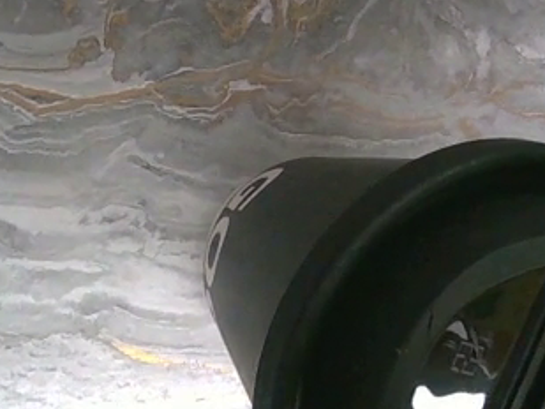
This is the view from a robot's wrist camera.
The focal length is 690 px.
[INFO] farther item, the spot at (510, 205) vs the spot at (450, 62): the spot at (450, 62)
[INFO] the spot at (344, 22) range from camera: 216 mm
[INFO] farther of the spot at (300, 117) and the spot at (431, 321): the spot at (300, 117)
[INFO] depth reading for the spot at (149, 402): 214 mm
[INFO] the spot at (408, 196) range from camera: 106 mm
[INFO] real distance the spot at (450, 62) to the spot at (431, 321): 154 mm
